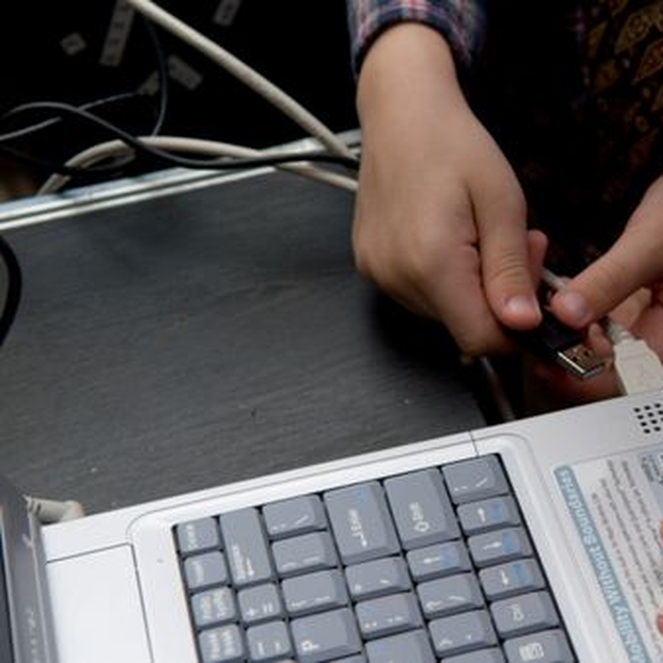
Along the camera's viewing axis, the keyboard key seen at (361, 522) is 34 inches out.
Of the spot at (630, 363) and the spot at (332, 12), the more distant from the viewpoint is the spot at (332, 12).
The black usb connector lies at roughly 39 inches from the camera.
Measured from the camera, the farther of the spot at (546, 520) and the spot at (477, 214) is the spot at (477, 214).
